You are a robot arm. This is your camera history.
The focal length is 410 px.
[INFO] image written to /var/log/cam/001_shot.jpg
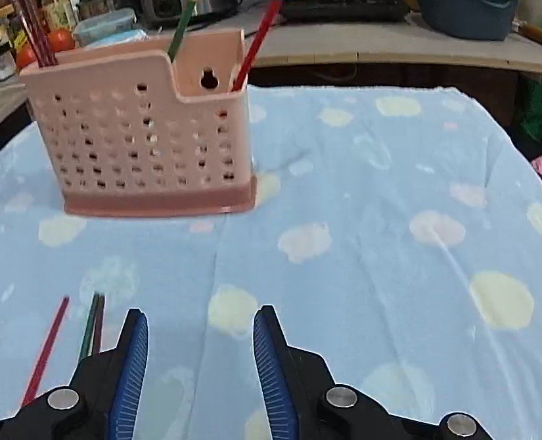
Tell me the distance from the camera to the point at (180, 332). 10.0in
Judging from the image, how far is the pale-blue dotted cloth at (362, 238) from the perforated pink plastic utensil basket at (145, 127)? 7.5in
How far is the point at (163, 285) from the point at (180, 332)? 1.8in
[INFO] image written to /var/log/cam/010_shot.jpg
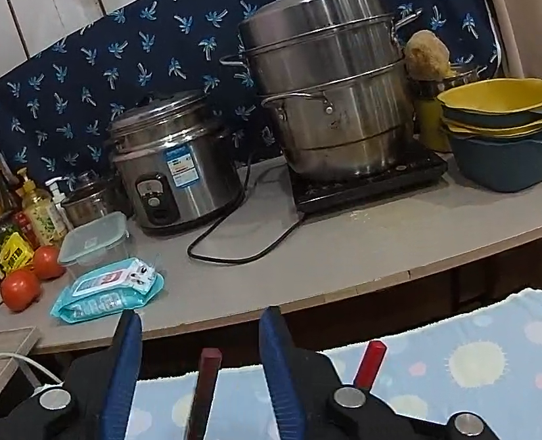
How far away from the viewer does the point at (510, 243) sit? 19.3in
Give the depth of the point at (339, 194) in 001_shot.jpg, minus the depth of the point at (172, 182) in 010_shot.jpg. -15.9in
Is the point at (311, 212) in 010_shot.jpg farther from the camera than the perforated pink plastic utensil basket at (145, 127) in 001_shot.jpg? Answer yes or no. yes
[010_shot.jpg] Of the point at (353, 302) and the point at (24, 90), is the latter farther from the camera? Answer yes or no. yes
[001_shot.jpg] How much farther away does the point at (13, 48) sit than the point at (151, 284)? 19.7in
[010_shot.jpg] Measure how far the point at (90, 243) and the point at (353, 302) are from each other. 19.4in
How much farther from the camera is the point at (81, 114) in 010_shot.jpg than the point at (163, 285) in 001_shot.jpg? 28.4in
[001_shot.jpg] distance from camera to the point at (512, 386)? 8.0in
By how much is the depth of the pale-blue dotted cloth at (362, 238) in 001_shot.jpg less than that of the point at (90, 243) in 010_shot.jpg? 16.3in
